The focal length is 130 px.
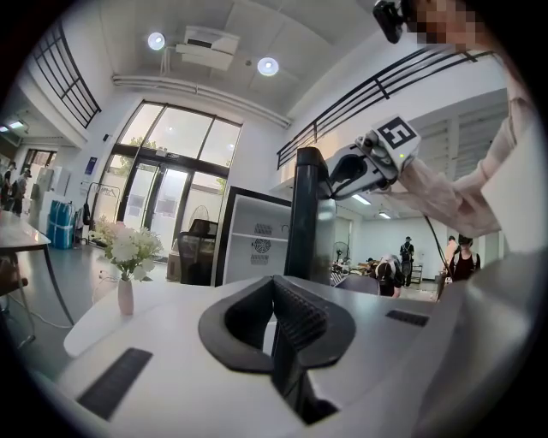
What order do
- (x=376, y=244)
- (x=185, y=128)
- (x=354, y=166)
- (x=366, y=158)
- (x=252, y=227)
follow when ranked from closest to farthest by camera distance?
(x=366, y=158)
(x=354, y=166)
(x=252, y=227)
(x=185, y=128)
(x=376, y=244)

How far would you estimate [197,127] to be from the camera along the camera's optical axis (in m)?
3.14

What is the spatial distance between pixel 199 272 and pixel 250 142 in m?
3.73

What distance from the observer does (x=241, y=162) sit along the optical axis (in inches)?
135.69

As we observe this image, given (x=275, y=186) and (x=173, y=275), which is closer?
(x=173, y=275)

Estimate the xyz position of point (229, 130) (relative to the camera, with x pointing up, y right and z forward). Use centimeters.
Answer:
(268.9, -135.5, 361.9)

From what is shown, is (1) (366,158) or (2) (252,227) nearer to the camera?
(1) (366,158)

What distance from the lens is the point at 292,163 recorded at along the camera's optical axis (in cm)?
278.1

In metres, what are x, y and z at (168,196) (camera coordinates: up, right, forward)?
(0.437, -2.581, 2.690)

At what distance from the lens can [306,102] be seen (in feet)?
9.89

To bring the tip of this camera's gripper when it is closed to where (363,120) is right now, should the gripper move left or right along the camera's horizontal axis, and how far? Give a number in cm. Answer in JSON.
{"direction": "right", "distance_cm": 129.8}

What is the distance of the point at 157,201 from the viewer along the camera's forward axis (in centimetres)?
254.5

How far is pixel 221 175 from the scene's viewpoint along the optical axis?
3320mm

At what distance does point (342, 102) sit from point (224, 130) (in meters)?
3.37

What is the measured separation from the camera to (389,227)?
13.611 feet

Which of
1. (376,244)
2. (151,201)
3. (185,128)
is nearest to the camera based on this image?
(151,201)

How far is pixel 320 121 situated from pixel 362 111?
1.09m

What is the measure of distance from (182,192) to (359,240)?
275.22 inches

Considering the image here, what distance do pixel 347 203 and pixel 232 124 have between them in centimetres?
484.3

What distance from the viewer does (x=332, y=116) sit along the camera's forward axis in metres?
2.06

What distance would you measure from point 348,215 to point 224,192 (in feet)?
17.11

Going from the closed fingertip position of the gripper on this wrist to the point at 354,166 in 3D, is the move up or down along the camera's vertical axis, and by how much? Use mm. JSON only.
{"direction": "up", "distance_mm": 154}

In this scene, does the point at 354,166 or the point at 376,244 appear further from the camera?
the point at 376,244

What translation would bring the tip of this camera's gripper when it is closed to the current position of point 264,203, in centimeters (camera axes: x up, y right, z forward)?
(9.0, -3.5, 32.4)

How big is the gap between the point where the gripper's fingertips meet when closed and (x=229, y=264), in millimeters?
484

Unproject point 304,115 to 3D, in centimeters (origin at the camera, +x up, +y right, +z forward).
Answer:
(286.2, 94.0, 317.1)

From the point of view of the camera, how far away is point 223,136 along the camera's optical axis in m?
3.51
